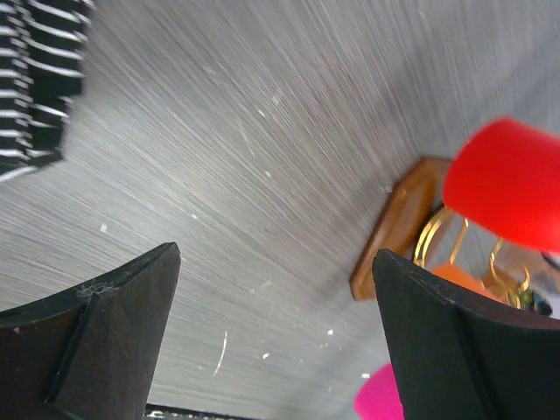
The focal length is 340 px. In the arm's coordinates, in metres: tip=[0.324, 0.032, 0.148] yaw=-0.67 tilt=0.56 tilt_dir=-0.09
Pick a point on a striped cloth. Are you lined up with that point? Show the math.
Striped cloth: at (44, 38)
Where the gripper would land: (189, 139)
Error right in the image ≈ -0.071 m
Error up in the image ≈ 0.073 m
Image right, in the arm's axes = (cos(yaw), sin(yaw)) = (cos(-0.67), sin(-0.67)) = (0.784, -0.621)
Image up, in the arm's axes = (-sin(yaw), cos(yaw)) = (0.621, 0.784)
Move = error right * image right + error up * image up = -0.071 * (0.784, -0.621) + 0.073 * (0.621, 0.784) = (-0.010, 0.101) m
New position = tip + move = (0.324, 0.032) + (-0.010, 0.101) = (0.314, 0.133) m
Distance to move = sqrt((-0.010)^2 + 0.101^2) = 0.101 m
Lined up (within 0.02 m)? 0.101 >= 0.02, so no
